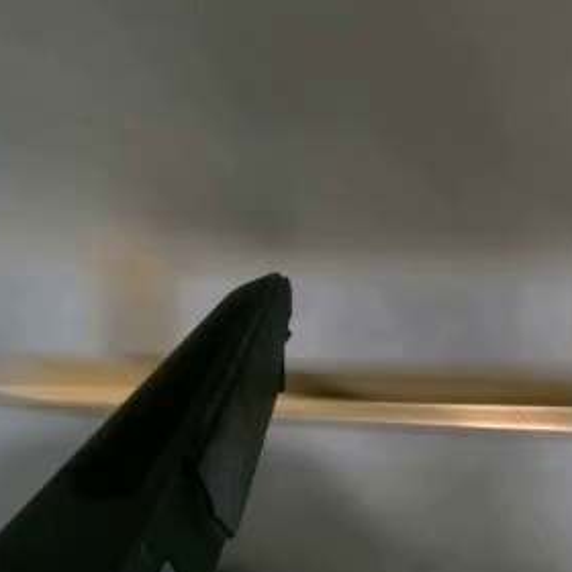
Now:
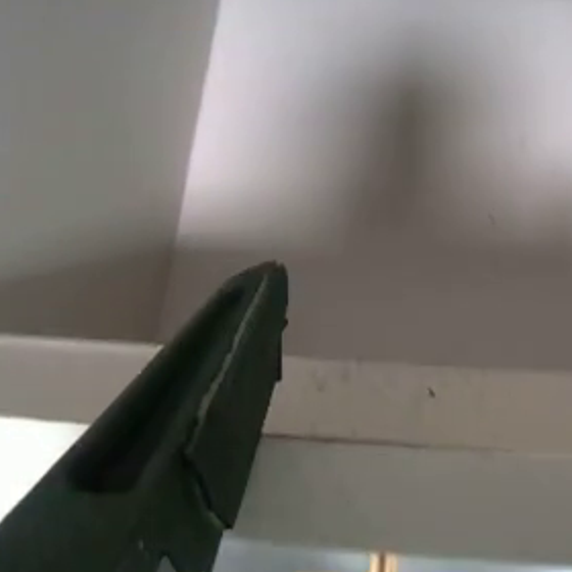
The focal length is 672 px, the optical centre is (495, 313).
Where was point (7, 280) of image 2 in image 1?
out of view
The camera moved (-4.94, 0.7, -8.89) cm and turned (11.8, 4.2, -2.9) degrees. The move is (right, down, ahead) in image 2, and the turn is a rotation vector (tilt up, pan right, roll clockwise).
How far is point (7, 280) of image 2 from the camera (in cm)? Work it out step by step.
In image 1: out of view, so can't triangulate
Depth: about 20.0 cm
